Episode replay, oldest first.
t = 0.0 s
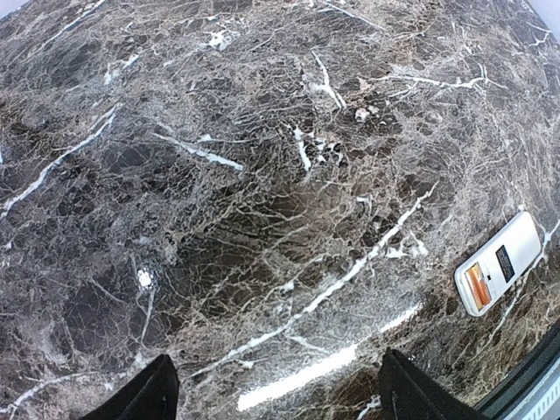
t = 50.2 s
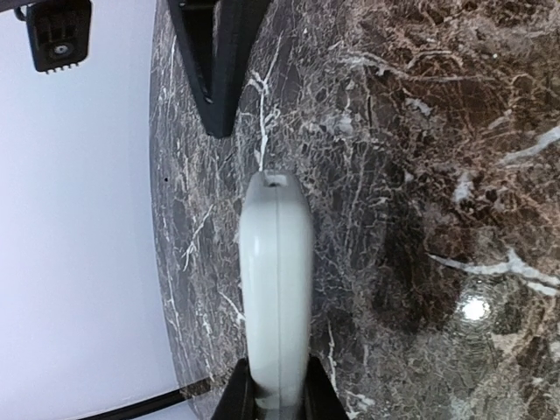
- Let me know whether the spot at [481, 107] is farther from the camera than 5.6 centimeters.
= yes
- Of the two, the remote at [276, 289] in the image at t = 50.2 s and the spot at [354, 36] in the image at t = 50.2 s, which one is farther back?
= spot at [354, 36] in the image at t = 50.2 s
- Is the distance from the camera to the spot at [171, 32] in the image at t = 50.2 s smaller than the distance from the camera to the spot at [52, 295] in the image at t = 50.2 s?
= yes
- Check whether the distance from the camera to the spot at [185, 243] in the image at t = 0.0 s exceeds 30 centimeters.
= no
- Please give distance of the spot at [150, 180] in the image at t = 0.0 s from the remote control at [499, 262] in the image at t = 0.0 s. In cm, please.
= 33.3
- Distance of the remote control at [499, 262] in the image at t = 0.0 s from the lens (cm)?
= 23.4
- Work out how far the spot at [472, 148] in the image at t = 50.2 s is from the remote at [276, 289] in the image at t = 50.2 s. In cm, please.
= 11.4
